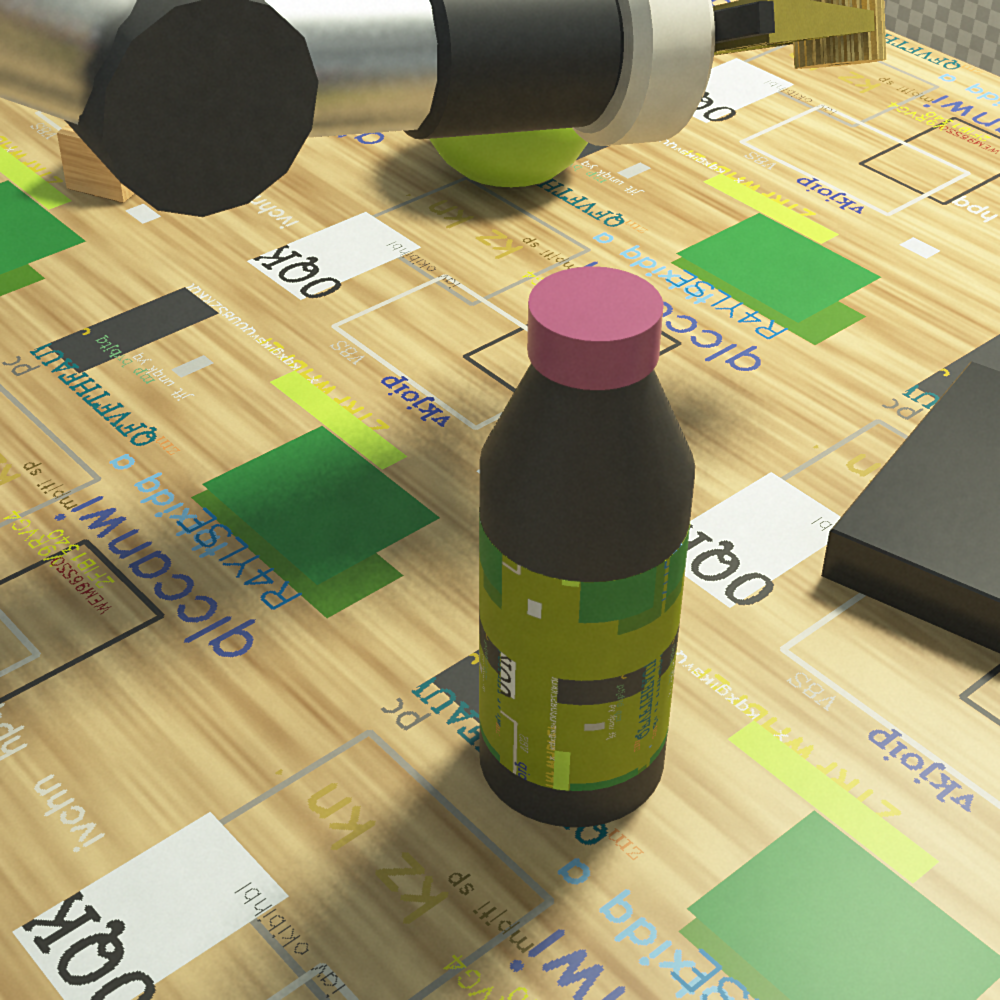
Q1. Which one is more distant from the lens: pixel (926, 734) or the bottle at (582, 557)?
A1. pixel (926, 734)

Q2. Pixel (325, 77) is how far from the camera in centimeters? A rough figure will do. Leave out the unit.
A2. 45

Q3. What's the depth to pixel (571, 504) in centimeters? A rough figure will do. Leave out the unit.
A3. 38

